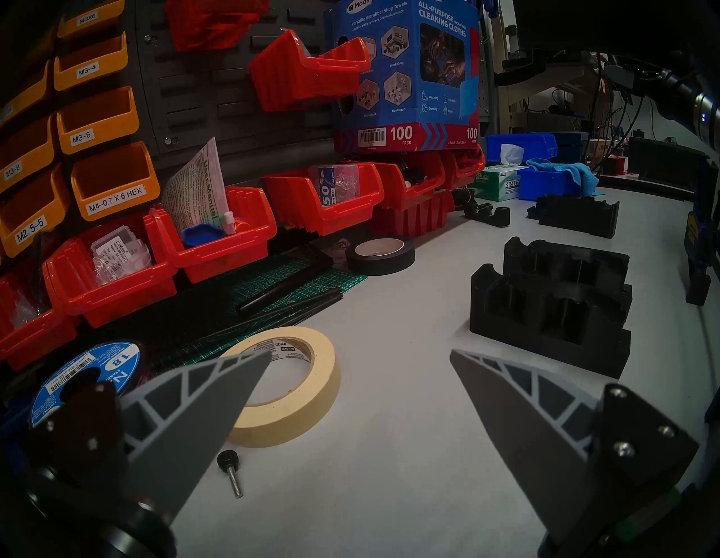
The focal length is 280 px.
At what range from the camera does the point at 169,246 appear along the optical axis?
0.725 ft

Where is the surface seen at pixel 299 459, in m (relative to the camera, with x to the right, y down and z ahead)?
(-0.039, 0.119, 0.171)

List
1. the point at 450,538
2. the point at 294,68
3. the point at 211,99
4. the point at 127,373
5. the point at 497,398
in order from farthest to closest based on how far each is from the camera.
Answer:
1. the point at 211,99
2. the point at 294,68
3. the point at 127,373
4. the point at 450,538
5. the point at 497,398

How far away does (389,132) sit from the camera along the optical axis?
0.369 metres

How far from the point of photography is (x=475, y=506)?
0.422 ft

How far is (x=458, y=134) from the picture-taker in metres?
0.402

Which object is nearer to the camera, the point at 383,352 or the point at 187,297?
the point at 383,352

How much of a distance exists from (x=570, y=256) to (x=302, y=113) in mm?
447

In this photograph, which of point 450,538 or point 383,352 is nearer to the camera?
point 450,538

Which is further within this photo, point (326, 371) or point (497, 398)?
point (326, 371)

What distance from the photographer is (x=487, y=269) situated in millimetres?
247

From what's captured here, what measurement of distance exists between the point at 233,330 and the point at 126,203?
18.6cm

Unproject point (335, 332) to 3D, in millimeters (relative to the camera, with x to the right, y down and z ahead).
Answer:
(-25, 56, 293)

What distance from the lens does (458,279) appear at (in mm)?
353

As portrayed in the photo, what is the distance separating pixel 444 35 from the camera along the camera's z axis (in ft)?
1.034

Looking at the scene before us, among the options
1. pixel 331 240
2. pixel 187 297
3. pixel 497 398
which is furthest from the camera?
pixel 331 240

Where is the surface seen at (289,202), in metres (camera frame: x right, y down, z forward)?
(-0.092, -0.104, 0.355)

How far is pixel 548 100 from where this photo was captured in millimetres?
1411

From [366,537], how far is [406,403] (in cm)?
9.3

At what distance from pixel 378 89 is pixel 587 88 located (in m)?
1.584

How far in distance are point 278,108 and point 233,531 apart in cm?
46.5

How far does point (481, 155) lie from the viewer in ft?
1.550

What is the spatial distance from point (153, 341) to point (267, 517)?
266 mm
